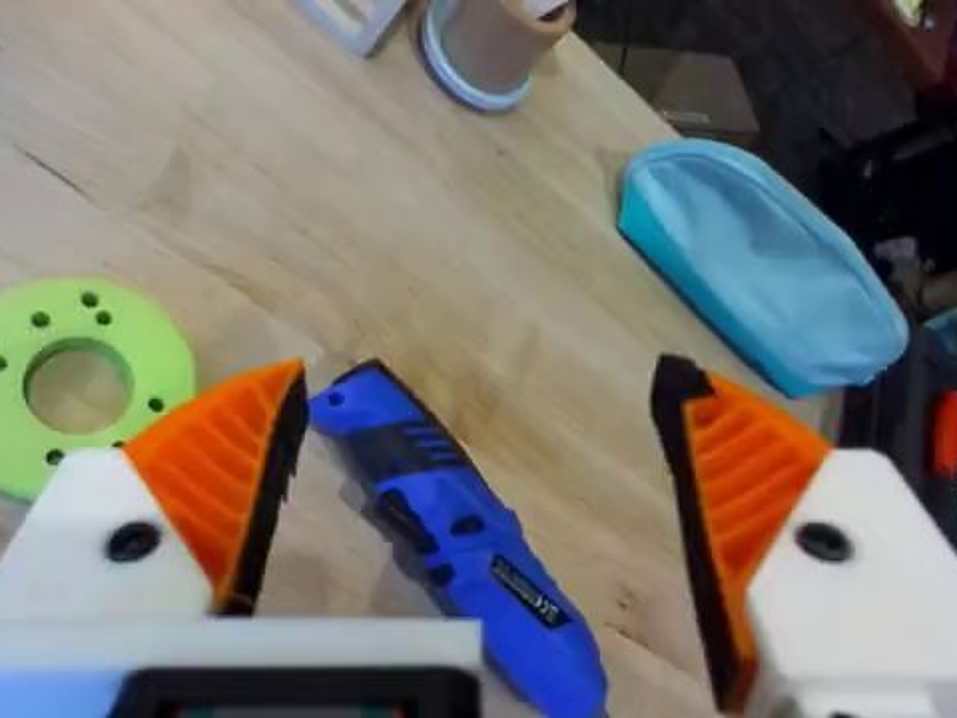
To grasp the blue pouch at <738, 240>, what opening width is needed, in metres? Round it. Approximately 0.10 m.
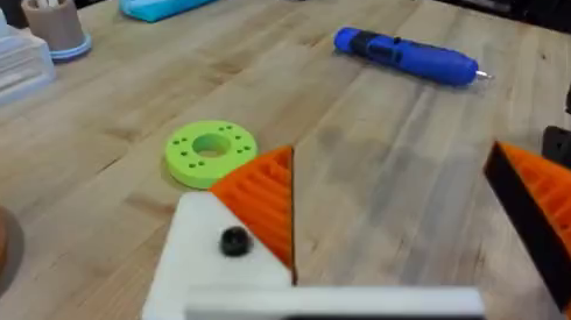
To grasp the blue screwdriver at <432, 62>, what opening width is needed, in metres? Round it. Approximately 0.04 m.
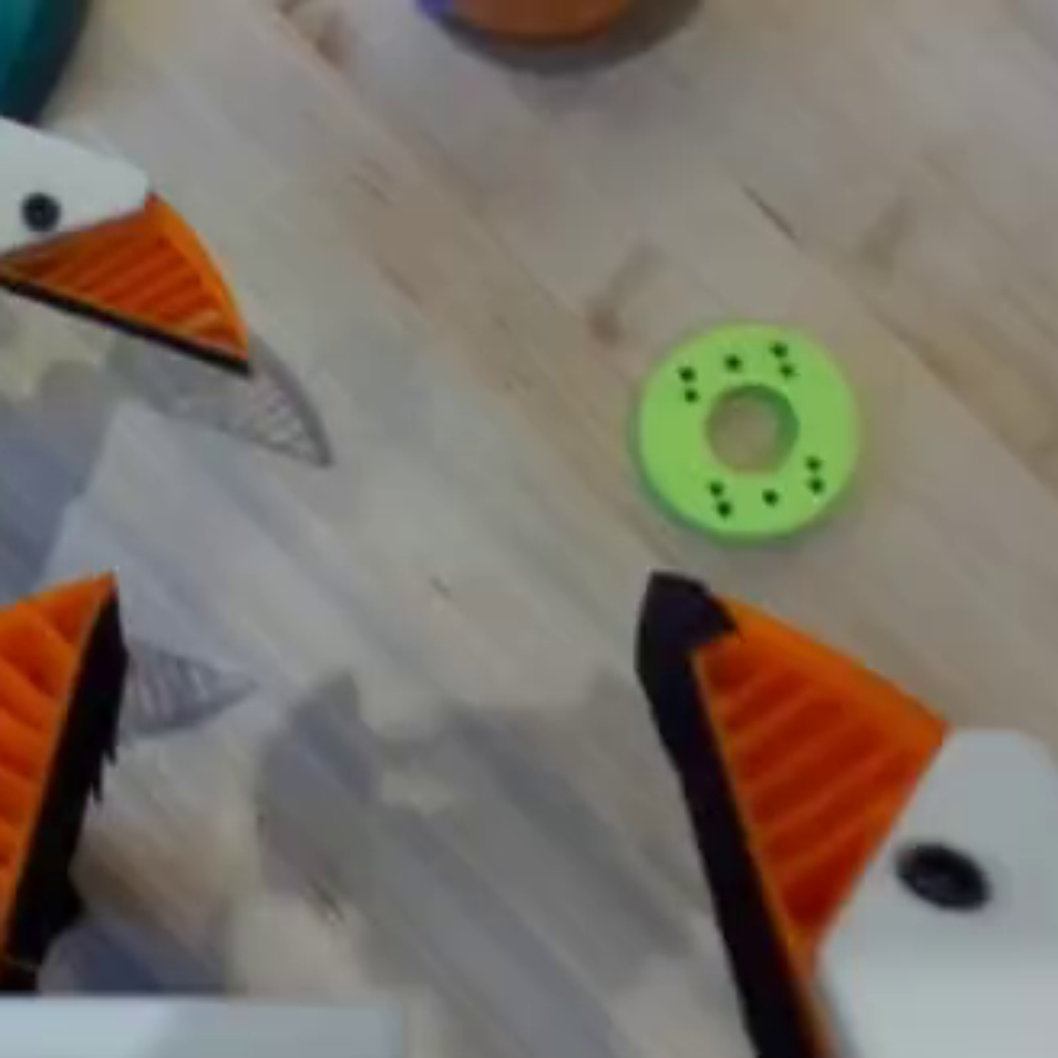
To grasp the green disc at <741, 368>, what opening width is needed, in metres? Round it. Approximately 0.09 m.
